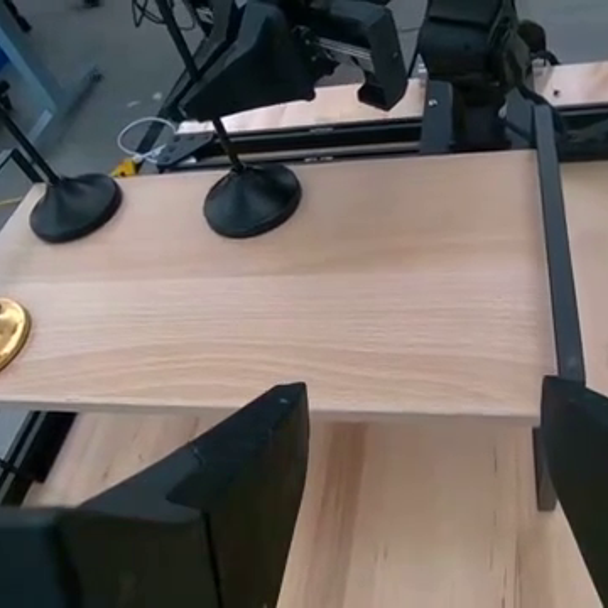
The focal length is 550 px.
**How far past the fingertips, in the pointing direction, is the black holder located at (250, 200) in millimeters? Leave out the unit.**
268

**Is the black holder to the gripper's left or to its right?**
left

